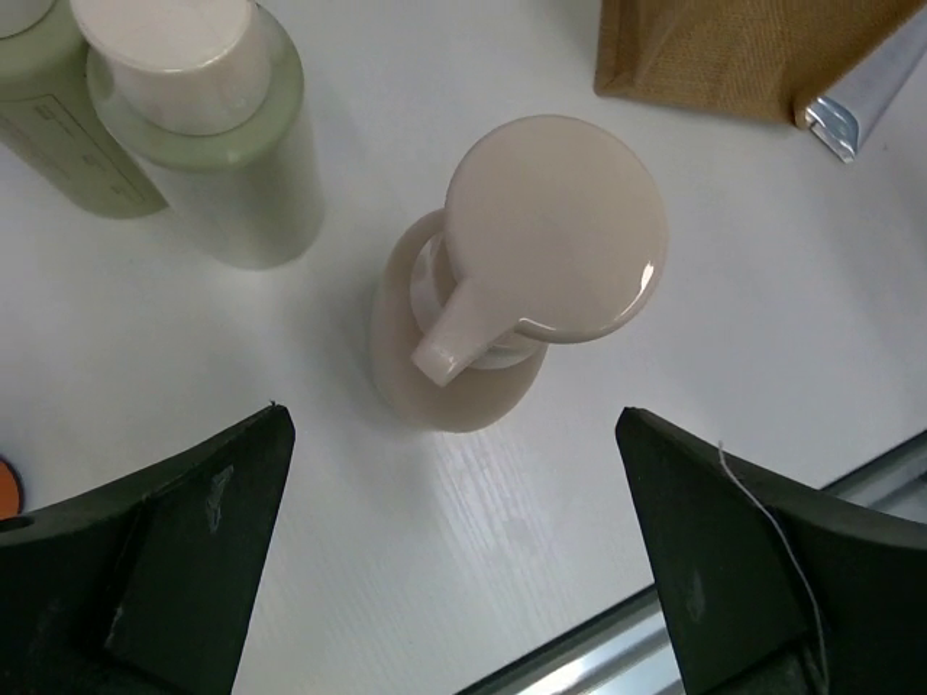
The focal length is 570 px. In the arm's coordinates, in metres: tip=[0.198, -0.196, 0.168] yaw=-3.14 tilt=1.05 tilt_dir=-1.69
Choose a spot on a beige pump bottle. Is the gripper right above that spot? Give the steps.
Beige pump bottle: pixel (507, 290)
Going straight down, the gripper lands at: (401, 436)
Gap right in the image ≈ 0.000 m
Gap up in the image ≈ 0.025 m
Image right, in the arm's axes = (cos(yaw), sin(yaw)) = (cos(-3.14), sin(-3.14)) = (-1.000, -0.002)
Image up, in the arm's axes = (-sin(yaw), cos(yaw)) = (0.002, -1.000)
Move = gap right × image right + gap up × image up = 0.000 × (-1.000, -0.002) + 0.025 × (0.002, -1.000) = (0.000, -0.025) m
Target = tip + move = (0.198, -0.196) + (0.000, -0.025) = (0.198, -0.221) m
Length of the move = √(0.000² + (-0.025)²) = 0.025 m
Lined up (within 0.02 m)? 0.025 ≥ 0.02, so no
